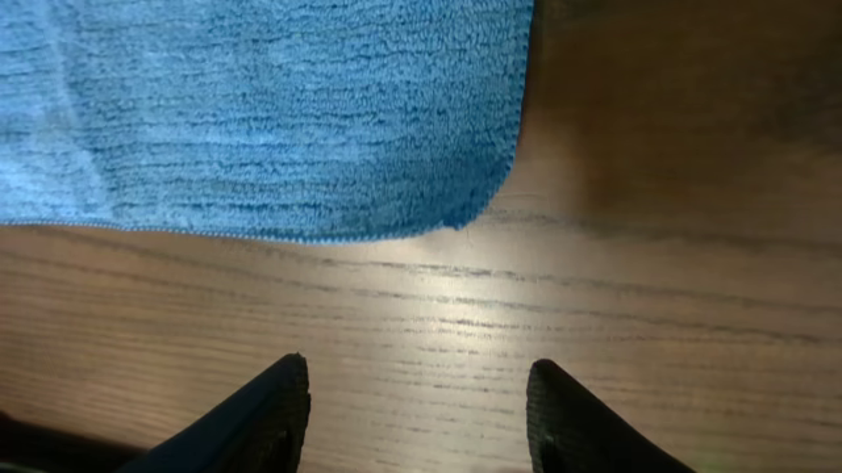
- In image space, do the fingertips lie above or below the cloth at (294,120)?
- below
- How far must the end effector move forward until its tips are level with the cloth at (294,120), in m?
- 0.06 metres
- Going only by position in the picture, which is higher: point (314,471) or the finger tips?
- the finger tips
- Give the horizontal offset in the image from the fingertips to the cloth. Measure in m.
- 0.04 metres left
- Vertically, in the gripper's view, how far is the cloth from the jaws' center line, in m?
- 0.05 metres up
